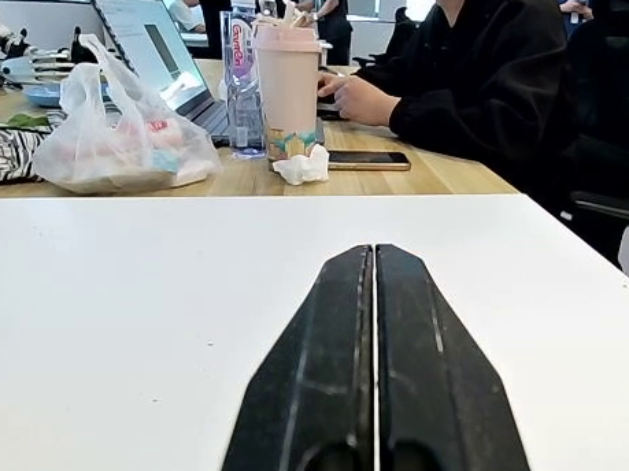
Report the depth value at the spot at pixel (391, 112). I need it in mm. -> Approximately 751 millimeters
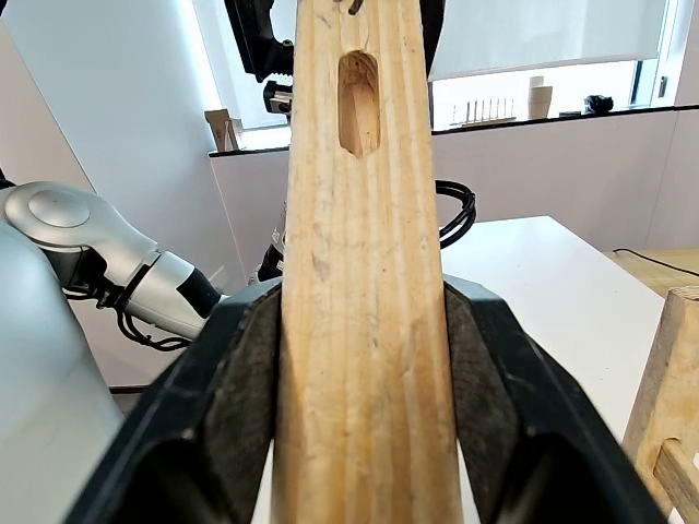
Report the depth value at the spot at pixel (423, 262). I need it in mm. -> Approximately 86 millimeters
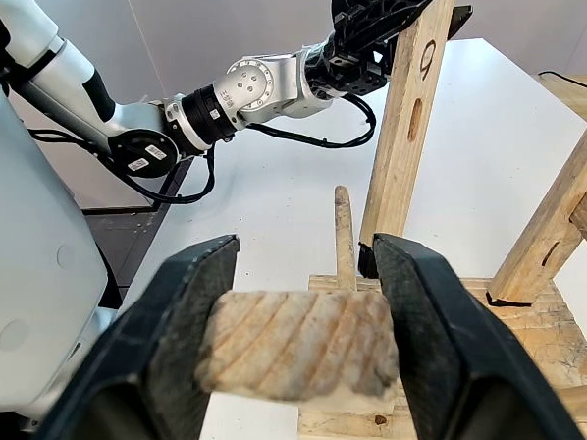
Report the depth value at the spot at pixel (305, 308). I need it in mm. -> Approximately 72 millimeters
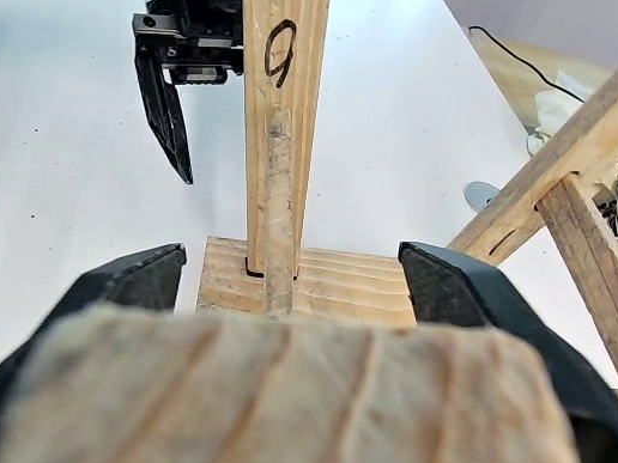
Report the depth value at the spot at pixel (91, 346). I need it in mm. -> Approximately 58 millimeters
